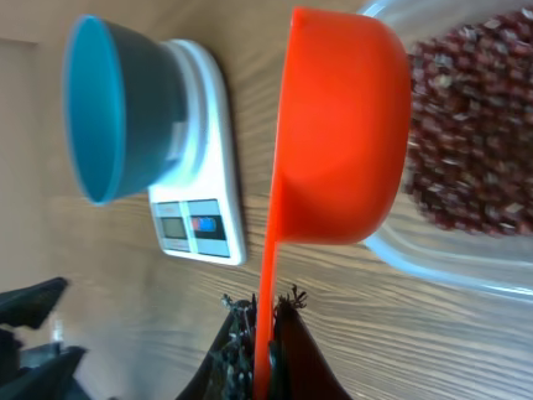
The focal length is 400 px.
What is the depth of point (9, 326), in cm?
43.0
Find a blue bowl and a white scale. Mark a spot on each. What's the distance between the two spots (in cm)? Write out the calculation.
Blue bowl: at (121, 79), depth ~ 29.4 cm
White scale: at (193, 195), depth ~ 38.8 cm
Gap across the image ~ 9.6 cm
Depth gap = 38.8 - 29.4 = 9.4 cm
Total distance = sqrt(gap across the image**2 + depth gap**2) = sqrt(9.6**2 + 9.4**2) = 13.4 cm
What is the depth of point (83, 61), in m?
0.401
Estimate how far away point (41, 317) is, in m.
0.449
